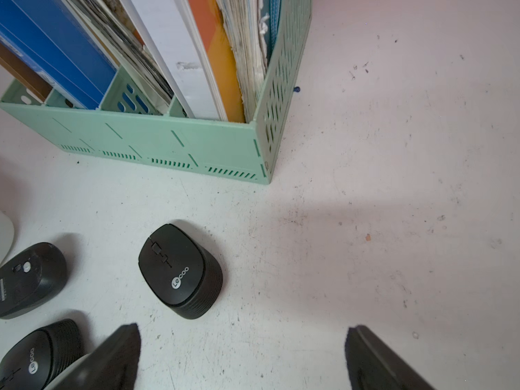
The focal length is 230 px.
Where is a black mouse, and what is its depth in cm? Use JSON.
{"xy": [180, 270], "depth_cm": 21.3}
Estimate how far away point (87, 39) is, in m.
0.22
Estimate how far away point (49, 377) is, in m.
0.21
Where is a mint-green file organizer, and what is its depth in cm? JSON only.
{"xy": [231, 150], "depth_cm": 21.5}
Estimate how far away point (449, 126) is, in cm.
23.5
